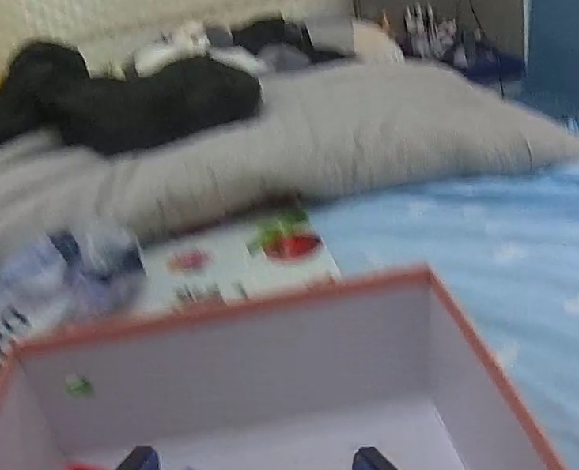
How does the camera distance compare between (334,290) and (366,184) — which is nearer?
(334,290)

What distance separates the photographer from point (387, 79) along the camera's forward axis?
1.015 metres

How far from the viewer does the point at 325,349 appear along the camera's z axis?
0.410 meters

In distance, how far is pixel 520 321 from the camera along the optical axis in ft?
1.659

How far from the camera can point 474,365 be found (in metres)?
0.326

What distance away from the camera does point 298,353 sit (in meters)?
0.408

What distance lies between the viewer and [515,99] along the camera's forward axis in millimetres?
1639

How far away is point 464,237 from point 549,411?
0.278m

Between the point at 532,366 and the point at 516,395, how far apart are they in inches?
8.13

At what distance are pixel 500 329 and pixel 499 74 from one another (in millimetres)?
1431

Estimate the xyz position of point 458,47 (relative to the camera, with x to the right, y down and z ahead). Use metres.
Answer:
(0.561, -0.635, 1.838)

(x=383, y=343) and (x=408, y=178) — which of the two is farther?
(x=408, y=178)

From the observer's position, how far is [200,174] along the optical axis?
72.3cm

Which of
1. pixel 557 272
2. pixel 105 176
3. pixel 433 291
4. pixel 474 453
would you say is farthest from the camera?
pixel 105 176

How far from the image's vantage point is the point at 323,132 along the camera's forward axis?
776mm

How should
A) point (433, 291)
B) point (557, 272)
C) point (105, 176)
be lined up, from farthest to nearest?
point (105, 176)
point (557, 272)
point (433, 291)

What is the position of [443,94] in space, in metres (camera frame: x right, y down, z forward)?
(0.249, -0.233, 0.915)

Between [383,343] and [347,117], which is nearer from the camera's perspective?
[383,343]

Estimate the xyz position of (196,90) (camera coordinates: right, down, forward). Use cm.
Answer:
(-14.0, -22.6, 88.1)

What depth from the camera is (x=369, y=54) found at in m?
1.491

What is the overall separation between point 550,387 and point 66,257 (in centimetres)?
45.4

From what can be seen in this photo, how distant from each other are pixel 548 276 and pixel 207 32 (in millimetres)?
1196

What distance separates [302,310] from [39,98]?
0.719 meters
